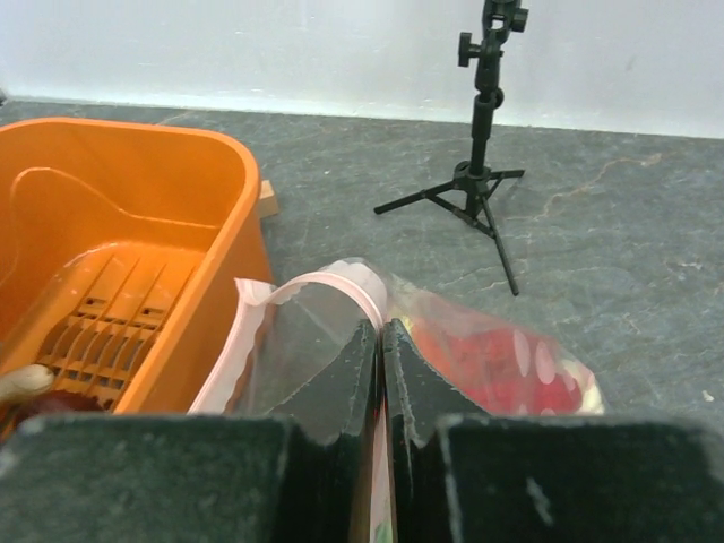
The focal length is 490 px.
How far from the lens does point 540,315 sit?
1.503ft

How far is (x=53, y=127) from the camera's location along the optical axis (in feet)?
1.409

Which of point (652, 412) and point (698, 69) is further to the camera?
point (698, 69)

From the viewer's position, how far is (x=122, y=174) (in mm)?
456

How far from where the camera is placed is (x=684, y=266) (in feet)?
1.574

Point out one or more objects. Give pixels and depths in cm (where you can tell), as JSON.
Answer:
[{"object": "zip-top bag", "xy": [494, 350]}, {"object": "pink zipper", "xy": [353, 277], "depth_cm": 15.6}]

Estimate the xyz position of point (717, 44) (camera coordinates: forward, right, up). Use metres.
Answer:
(0.547, 0.415, 0.265)

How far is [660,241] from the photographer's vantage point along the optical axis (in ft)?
1.652

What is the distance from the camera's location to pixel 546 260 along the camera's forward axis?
500 mm

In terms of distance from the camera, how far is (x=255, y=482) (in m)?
0.032

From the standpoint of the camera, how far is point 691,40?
55.1cm

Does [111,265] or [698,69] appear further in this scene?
[698,69]

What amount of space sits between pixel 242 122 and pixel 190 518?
2.395 ft

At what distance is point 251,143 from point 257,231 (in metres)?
0.341

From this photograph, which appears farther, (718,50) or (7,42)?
(7,42)

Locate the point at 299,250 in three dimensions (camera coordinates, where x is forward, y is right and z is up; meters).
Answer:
(0.538, -0.068, 0.023)

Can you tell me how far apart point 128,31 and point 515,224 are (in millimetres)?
597

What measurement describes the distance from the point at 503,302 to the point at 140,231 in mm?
375
